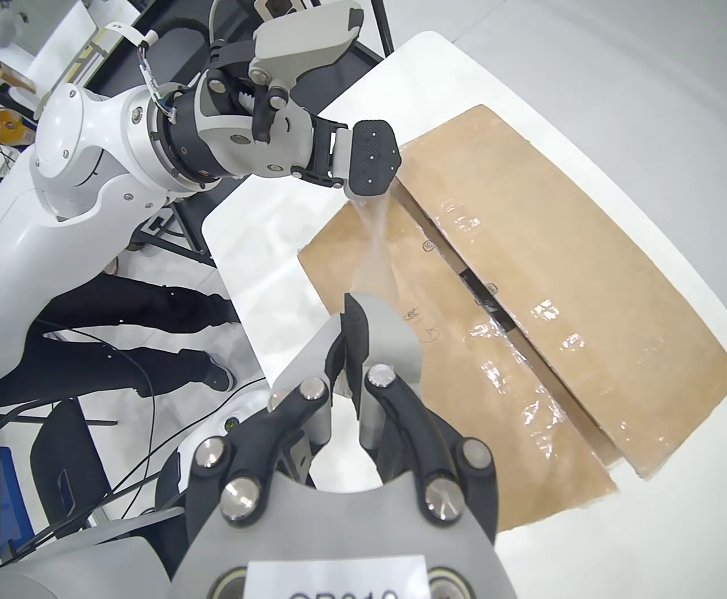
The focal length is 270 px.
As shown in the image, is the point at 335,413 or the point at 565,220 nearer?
the point at 565,220

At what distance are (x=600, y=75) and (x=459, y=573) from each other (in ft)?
5.166

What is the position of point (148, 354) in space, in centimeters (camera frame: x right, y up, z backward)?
(-60.2, -16.2, -80.3)

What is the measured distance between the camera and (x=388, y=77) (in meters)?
0.498

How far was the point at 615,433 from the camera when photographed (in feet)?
0.552

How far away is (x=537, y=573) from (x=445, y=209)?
0.439 metres

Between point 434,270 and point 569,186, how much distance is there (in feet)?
0.444

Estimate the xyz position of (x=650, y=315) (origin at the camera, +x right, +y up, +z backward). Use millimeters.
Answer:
(217, -11, -185)

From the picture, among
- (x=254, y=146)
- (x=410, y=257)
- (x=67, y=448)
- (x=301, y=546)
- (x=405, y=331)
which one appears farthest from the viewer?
(x=67, y=448)

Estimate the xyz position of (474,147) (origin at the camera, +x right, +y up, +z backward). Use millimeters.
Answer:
(113, 141, -247)

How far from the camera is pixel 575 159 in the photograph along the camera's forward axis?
0.370 meters

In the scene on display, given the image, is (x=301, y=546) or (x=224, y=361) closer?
(x=301, y=546)

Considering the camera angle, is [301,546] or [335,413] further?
[335,413]

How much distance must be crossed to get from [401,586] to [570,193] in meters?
0.282

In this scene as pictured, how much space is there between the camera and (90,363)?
642 mm

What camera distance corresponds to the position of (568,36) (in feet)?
3.267

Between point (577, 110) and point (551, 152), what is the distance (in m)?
0.929

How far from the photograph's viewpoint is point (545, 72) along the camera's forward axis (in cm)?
100.8

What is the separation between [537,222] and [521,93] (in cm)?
123.1

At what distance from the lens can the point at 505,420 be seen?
0.201 metres

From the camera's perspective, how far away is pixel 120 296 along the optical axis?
0.694m

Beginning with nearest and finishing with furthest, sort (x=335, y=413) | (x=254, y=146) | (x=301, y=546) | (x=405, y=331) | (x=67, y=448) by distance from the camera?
(x=301, y=546)
(x=405, y=331)
(x=254, y=146)
(x=335, y=413)
(x=67, y=448)

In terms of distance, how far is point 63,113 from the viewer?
0.641 ft
